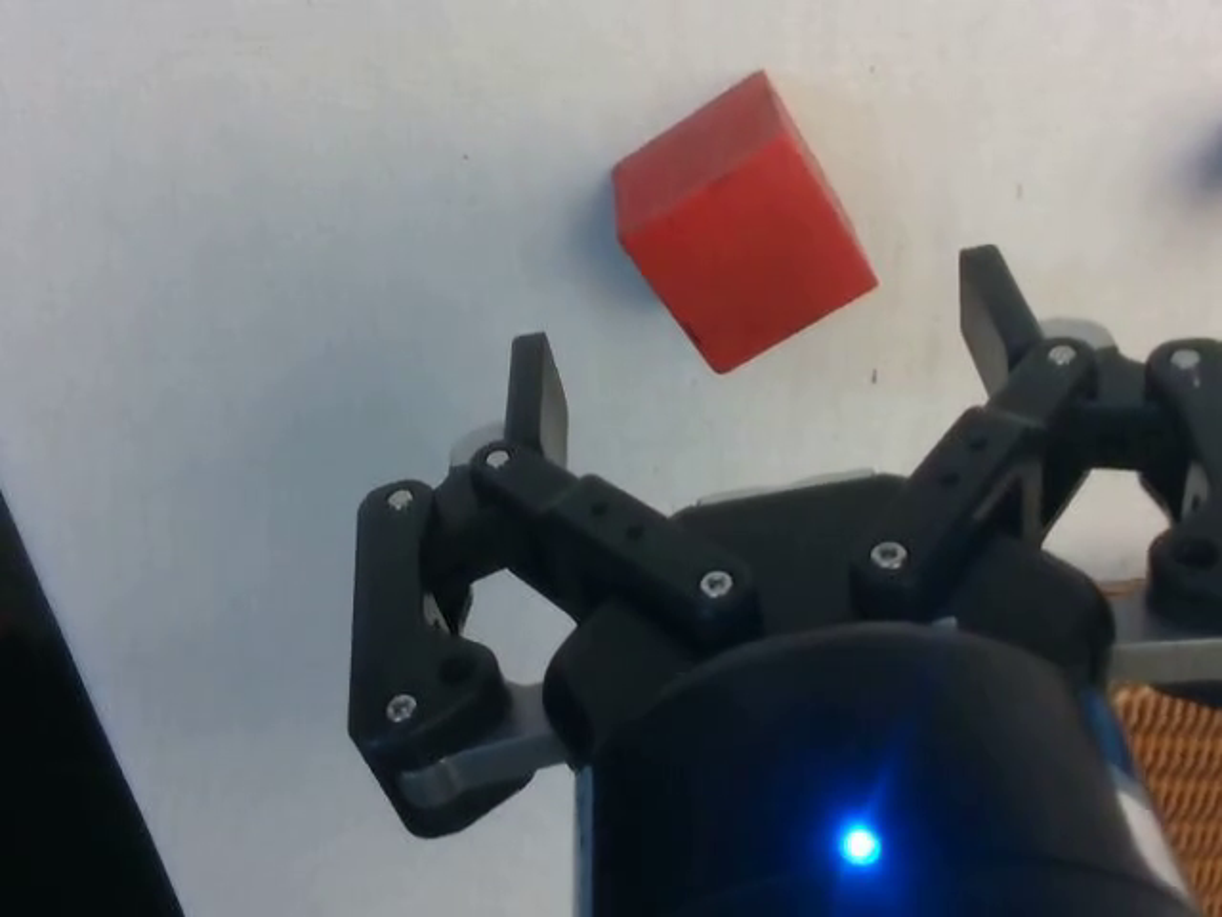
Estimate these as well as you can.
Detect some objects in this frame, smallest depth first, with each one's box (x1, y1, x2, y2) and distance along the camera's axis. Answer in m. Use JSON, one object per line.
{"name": "red cube", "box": [613, 73, 876, 373], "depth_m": 0.281}
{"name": "brown wicker basket", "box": [1113, 686, 1222, 917], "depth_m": 0.447}

